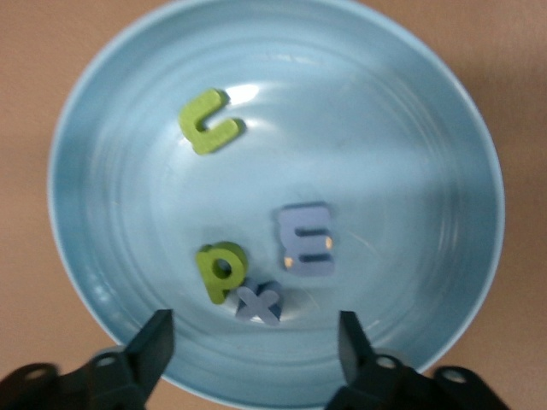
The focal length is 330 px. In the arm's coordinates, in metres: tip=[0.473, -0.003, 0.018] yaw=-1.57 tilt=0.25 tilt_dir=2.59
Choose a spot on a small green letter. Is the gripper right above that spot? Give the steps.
Small green letter: pixel (220, 262)
Going straight down, the gripper lands at: (260, 318)
Error right in the picture ≈ -0.020 m
Error up in the picture ≈ 0.030 m
Picture right, in the arm's axes = (cos(yaw), sin(yaw)) = (cos(-1.57), sin(-1.57)) = (0.001, -1.000)
Picture up, in the arm's axes = (-sin(yaw), cos(yaw)) = (1.000, 0.001)
Move = error right · picture right + error up · picture up = -0.020 · (0.001, -1.000) + 0.030 · (1.000, 0.001) = (0.030, 0.020) m
Target = tip + move = (0.473, -0.003) + (0.030, 0.020) = (0.503, 0.017) m
Length of the move = √(0.030² + 0.020²) = 0.036 m
Lined up (within 0.02 m)? 0.036 ≥ 0.02, so no
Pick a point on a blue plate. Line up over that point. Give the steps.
Blue plate: pixel (363, 127)
Going straight down, the gripper lands at: (260, 318)
Error right in the picture ≈ 0.049 m
Error up in the picture ≈ 0.098 m
Picture right, in the arm's axes = (cos(yaw), sin(yaw)) = (cos(-1.57), sin(-1.57)) = (0.001, -1.000)
Picture up, in the arm's axes = (-sin(yaw), cos(yaw)) = (1.000, 0.001)
Move = error right · picture right + error up · picture up = 0.049 · (0.001, -1.000) + 0.098 · (1.000, 0.001) = (0.098, -0.049) m
Target = tip + move = (0.473, -0.003) + (0.098, -0.049) = (0.571, -0.052) m
Length of the move = √(0.098² + (-0.049)²) = 0.110 m
Lined up already (within 0.02 m)? 0.110 ≥ 0.02, so no
